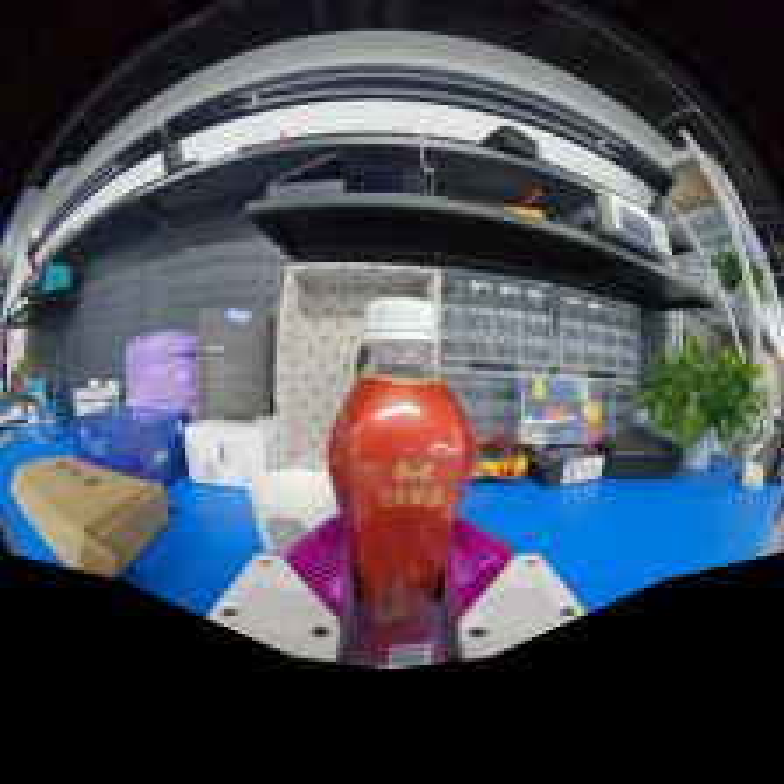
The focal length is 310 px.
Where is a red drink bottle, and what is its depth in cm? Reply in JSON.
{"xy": [400, 446], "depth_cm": 8.0}
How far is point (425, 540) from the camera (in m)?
0.090
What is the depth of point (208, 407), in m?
0.466
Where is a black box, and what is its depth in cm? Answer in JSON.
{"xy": [551, 467], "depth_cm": 45.6}
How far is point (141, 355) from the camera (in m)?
0.448
